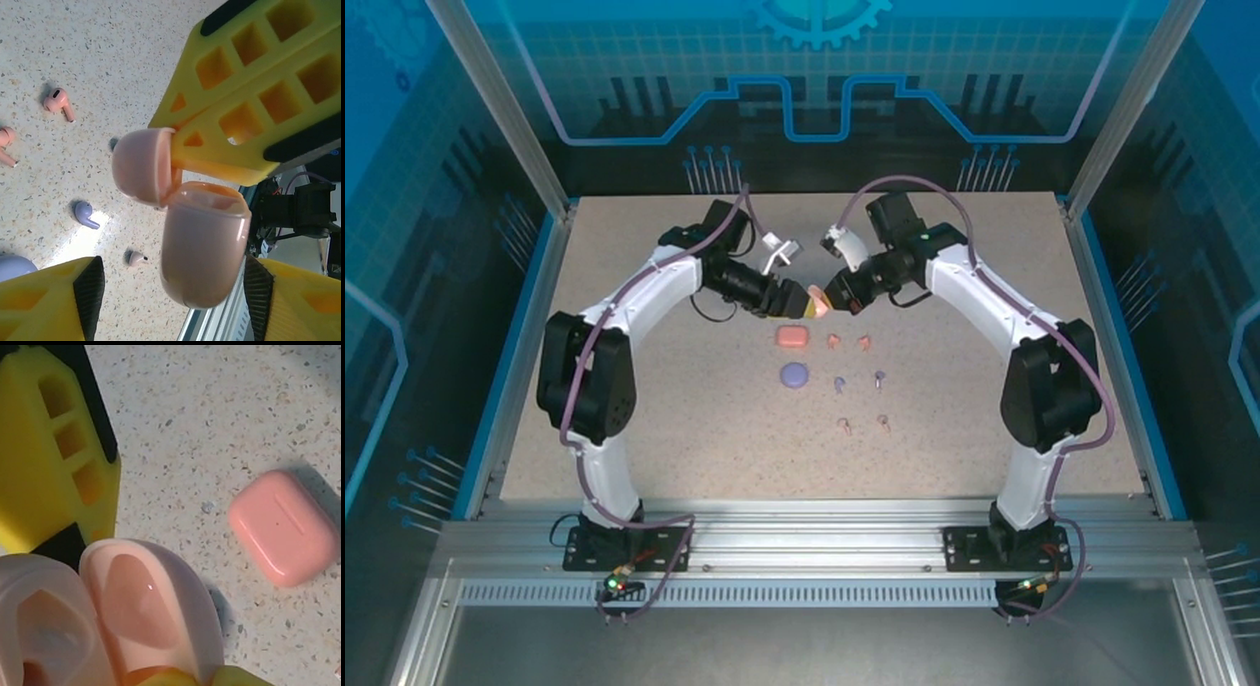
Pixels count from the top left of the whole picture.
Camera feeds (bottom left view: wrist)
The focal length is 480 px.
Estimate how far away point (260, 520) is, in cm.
25.0
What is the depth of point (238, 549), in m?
0.27
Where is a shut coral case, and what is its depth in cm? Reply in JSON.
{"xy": [285, 526], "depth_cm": 24.4}
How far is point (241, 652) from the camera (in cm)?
26.0
